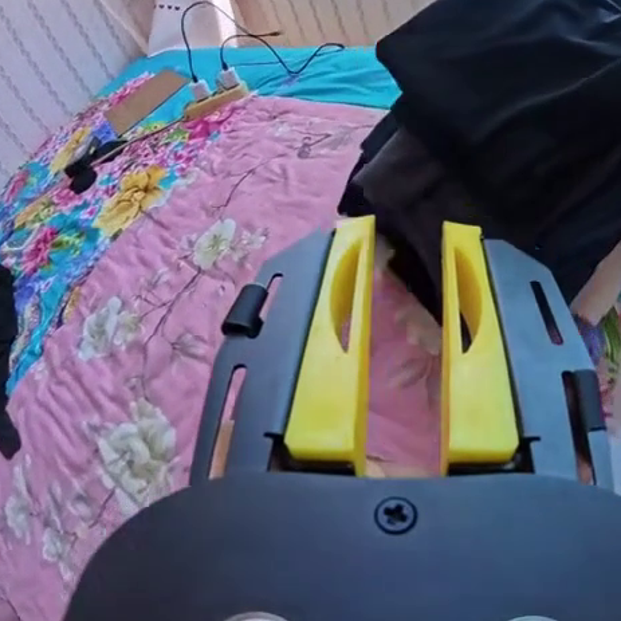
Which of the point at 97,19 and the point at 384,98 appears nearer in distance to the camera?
the point at 384,98

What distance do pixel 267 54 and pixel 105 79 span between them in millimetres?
1116

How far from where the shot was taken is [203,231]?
73.9 cm

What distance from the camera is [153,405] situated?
60.8cm

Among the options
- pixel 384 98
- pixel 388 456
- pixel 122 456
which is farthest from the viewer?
pixel 384 98

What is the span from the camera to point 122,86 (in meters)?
1.42

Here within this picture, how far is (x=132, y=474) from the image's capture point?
1.896 ft

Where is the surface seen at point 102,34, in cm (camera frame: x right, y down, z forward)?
(-112.8, -122.8, 141.9)

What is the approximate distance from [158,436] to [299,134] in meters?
0.65

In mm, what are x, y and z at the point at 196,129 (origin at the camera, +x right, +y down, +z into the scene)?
(-346, -485, 982)

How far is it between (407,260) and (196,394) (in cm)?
37.3

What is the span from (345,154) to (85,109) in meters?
1.49

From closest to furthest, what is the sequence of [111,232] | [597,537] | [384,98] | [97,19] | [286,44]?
[597,537] < [384,98] < [111,232] < [97,19] < [286,44]

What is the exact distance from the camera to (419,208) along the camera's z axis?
1.111 ft

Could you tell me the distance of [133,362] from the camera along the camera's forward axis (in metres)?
0.66

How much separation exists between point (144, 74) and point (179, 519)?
5.974ft

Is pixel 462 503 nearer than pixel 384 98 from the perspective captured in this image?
Yes

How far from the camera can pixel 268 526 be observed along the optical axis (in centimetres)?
5.6

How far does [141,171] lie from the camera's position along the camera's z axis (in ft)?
3.18

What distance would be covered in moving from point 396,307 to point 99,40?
196.3 cm

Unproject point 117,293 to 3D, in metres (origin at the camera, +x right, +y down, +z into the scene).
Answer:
(-0.400, -0.018, 0.750)

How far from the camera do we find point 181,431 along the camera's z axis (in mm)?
567

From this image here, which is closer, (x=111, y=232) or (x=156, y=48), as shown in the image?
(x=111, y=232)
